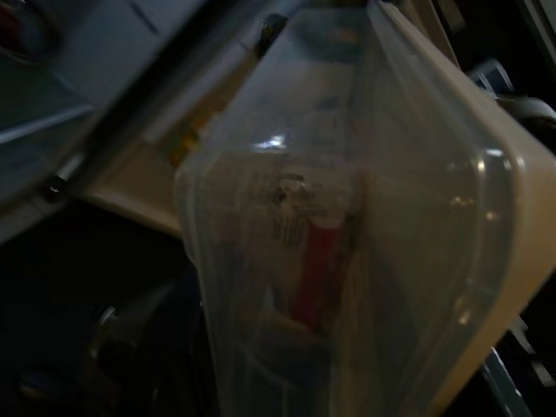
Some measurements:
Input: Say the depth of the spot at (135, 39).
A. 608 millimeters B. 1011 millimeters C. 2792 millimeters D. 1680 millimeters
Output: A
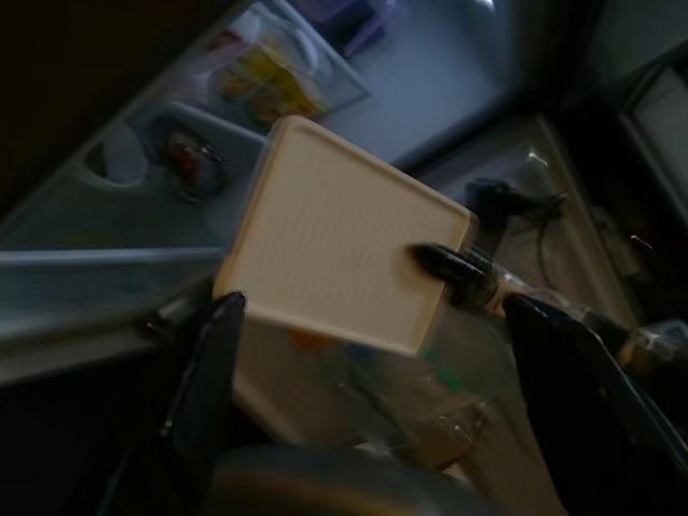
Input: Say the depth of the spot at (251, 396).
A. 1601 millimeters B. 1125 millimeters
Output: B
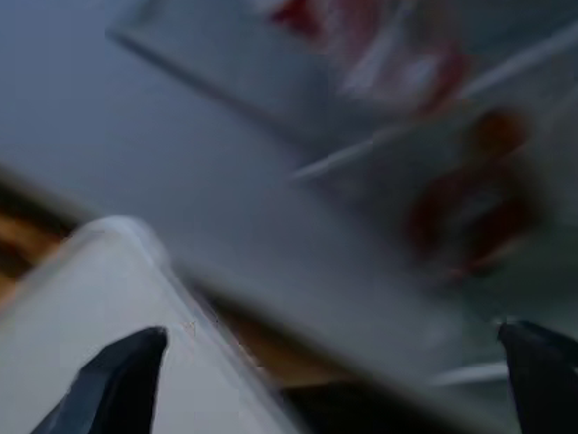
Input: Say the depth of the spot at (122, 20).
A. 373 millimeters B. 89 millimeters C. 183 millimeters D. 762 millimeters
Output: A
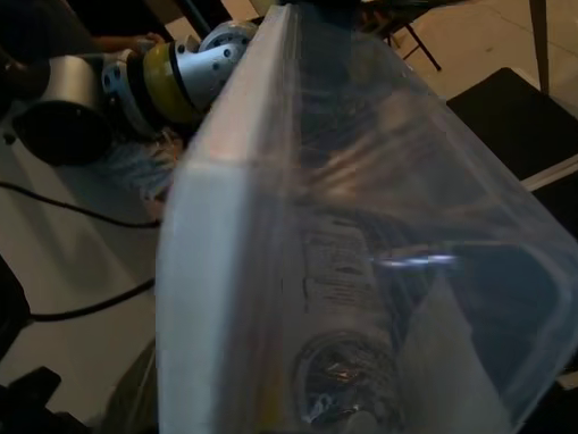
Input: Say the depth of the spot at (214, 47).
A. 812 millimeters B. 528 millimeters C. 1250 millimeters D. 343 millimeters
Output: D
